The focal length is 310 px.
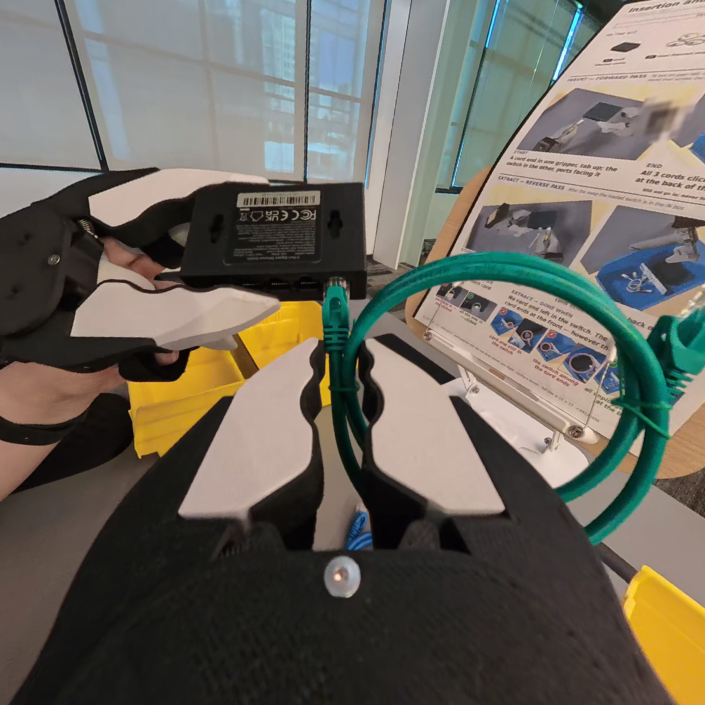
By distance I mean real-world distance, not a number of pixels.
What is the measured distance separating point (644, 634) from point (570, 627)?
323mm

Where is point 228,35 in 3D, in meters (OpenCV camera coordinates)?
(-0.865, -2.212, 2.213)

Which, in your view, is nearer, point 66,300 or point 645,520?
point 66,300

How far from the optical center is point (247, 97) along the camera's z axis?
8.010ft

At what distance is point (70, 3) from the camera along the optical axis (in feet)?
5.77

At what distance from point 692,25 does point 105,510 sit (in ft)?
2.50

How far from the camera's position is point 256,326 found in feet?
1.82

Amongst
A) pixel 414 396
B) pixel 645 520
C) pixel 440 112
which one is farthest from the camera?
pixel 440 112

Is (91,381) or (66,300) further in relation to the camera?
(91,381)

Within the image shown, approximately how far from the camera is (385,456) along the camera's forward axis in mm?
75

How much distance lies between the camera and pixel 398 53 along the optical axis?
2.86 metres

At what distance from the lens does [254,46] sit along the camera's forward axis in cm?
232.5

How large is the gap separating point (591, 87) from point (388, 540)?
0.51m

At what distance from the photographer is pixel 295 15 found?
238.0 cm

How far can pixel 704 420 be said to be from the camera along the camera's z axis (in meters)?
0.25

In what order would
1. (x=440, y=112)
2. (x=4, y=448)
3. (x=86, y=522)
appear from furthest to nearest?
1. (x=440, y=112)
2. (x=86, y=522)
3. (x=4, y=448)

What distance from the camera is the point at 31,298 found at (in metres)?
0.14

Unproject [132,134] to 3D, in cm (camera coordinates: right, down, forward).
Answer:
(-150.9, -149.5, 214.7)

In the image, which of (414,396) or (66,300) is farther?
(66,300)

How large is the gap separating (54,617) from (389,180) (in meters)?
3.78

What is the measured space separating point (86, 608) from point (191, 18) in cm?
316.6

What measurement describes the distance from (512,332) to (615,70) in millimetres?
291

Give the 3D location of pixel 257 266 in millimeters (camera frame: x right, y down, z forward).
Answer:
(-41, -38, 137)
